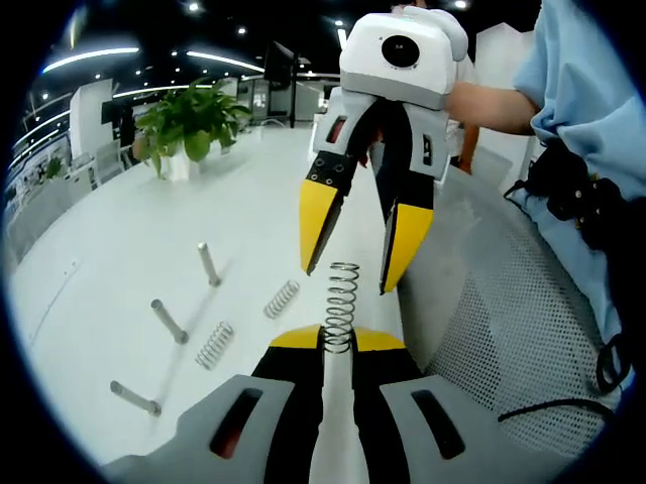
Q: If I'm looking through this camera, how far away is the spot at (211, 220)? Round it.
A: Maybe 36 centimeters.
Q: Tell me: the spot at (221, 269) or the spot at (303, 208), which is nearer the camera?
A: The spot at (303, 208) is the nearer one.
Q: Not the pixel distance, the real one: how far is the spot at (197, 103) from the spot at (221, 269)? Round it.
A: Approximately 46 centimeters.
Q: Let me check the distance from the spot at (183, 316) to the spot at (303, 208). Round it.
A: Around 20 centimeters, point to point.
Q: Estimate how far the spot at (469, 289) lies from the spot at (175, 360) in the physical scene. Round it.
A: That's roughly 32 centimeters.
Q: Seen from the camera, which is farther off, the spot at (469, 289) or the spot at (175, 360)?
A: The spot at (469, 289) is further.
